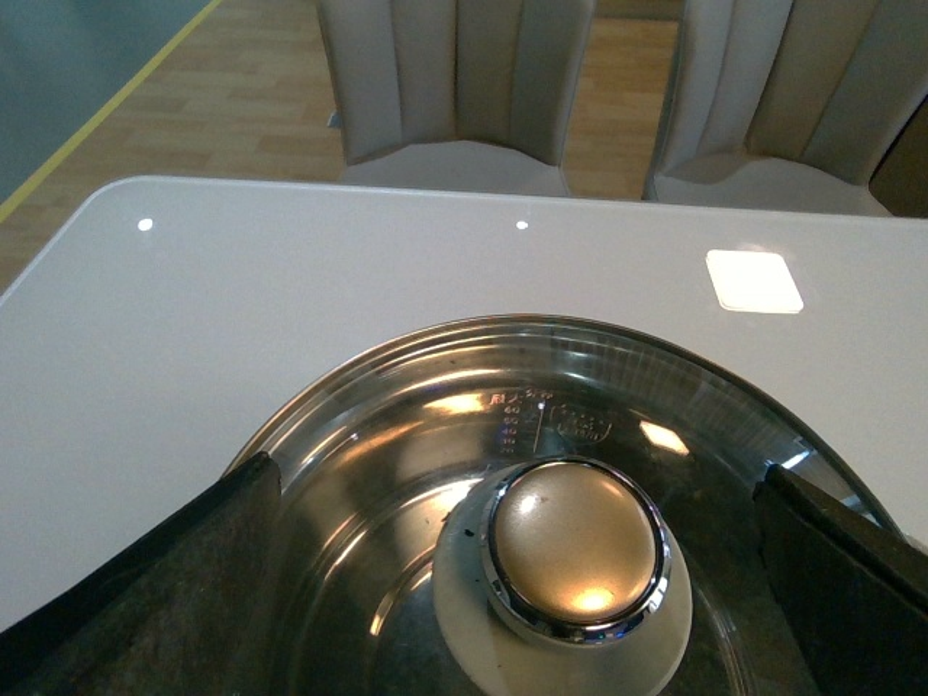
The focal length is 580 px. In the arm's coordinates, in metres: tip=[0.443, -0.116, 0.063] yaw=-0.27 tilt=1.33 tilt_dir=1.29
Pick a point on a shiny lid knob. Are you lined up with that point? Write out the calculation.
Shiny lid knob: pixel (579, 548)
Going straight down, the gripper lands at: (495, 571)
Error right in the picture: about 0.019 m
Error up in the picture: about 0.004 m
Picture right, in the arm's axes = (cos(yaw), sin(yaw)) = (cos(-0.27), sin(-0.27)) = (0.964, -0.267)
Picture up, in the arm's axes = (-sin(yaw), cos(yaw)) = (0.267, 0.964)
Move = error right * picture right + error up * picture up = 0.019 * (0.964, -0.267) + 0.004 * (0.267, 0.964) = (0.019, -0.001) m
Goal = tip + move = (0.443, -0.116) + (0.019, -0.001) = (0.462, -0.117) m
Distance to move = sqrt(0.019^2 + (-0.001)^2) = 0.019 m
Lined up (within 0.02 m)? 0.019 < 0.02, so yes
